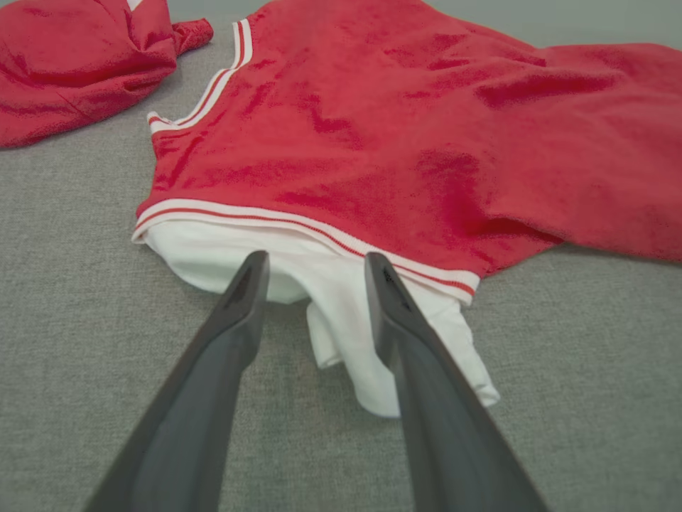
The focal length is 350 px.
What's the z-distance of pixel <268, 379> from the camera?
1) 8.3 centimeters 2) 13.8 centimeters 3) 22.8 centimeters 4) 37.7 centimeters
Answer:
2
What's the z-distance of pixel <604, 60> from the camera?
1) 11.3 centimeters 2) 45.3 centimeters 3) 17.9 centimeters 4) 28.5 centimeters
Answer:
4
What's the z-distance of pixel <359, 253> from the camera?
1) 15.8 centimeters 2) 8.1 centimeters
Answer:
1
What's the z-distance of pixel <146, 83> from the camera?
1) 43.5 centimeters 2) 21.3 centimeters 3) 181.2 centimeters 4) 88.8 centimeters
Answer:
2
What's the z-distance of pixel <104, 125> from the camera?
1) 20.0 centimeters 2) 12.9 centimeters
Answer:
1
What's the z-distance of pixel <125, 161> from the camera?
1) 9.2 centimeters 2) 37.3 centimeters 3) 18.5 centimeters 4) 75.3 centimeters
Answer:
3
